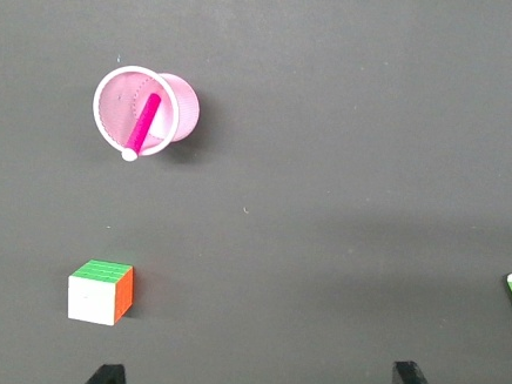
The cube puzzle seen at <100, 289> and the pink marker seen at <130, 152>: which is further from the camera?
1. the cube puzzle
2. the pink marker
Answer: 1
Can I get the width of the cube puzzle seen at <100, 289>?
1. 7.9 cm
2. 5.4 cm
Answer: 1
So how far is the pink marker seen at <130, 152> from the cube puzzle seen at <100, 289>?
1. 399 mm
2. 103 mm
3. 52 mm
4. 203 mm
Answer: 4
